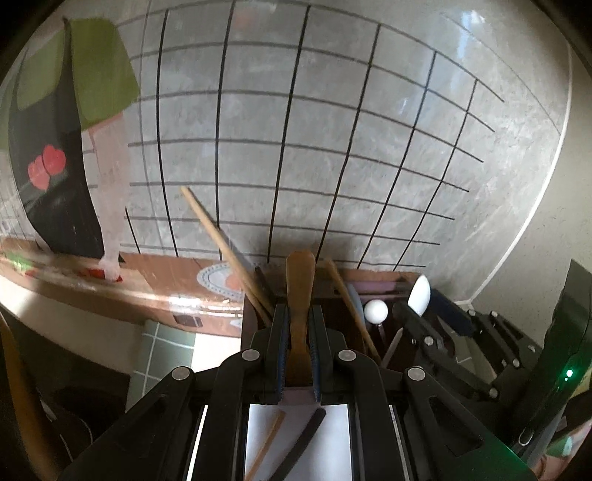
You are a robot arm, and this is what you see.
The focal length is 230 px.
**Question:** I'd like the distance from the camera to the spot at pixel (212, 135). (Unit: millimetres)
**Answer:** About 115 mm

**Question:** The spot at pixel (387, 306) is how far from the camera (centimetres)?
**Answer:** About 19.2 cm

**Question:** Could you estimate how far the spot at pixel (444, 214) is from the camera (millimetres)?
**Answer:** About 164 mm

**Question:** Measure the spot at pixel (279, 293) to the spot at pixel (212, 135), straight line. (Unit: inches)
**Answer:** About 5.0 in

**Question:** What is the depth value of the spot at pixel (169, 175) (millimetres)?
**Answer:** About 128 mm

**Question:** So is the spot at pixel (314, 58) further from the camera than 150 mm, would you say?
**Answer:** Nope

